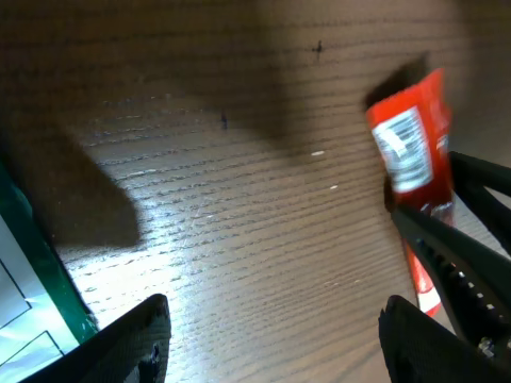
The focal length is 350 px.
**Question:** aim check on the red packet, tolerance 0.039 m
Answer in JSON.
**Answer:** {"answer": false}

**Question:** How much more forward travel do the fingers need to be level with the red packet? Answer in metres. Answer in JSON.
**Answer:** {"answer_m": 0.054}

